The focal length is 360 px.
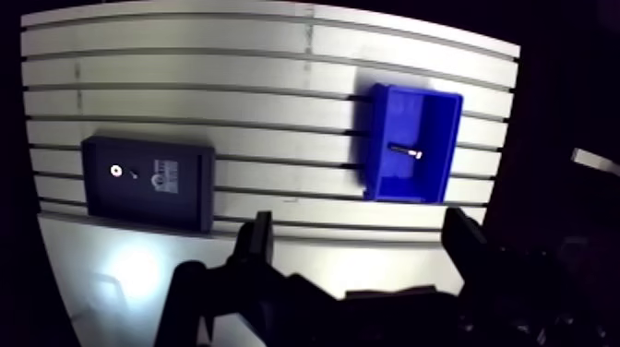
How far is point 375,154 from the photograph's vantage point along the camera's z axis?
453 mm

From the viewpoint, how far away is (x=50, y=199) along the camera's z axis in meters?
0.52

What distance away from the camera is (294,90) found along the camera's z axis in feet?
1.56

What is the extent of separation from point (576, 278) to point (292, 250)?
245.1 cm

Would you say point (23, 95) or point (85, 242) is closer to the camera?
point (23, 95)

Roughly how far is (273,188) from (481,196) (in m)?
0.34

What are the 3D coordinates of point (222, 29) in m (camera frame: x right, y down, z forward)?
(-0.098, -0.196, 0.437)

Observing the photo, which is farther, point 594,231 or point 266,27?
point 594,231

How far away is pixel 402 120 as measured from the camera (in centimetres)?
48.8

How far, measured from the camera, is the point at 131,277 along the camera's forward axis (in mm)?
566

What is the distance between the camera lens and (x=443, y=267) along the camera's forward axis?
22.49 inches

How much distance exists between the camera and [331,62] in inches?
18.23

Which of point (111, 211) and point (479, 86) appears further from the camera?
point (111, 211)

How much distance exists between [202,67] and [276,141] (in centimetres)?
14.6

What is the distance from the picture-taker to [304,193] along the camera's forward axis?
20.89 inches

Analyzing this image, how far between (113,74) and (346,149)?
357mm

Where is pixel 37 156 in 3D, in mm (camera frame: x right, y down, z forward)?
(-446, -36, 489)

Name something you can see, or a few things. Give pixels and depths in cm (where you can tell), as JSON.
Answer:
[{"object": "open blue plastic bin", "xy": [378, 180], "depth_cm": 44.3}, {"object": "small ring", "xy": [115, 169]}, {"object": "shallow dark square tray", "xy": [184, 208], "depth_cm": 52.3}, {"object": "slotted aluminium table", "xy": [232, 111], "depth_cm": 47.8}]
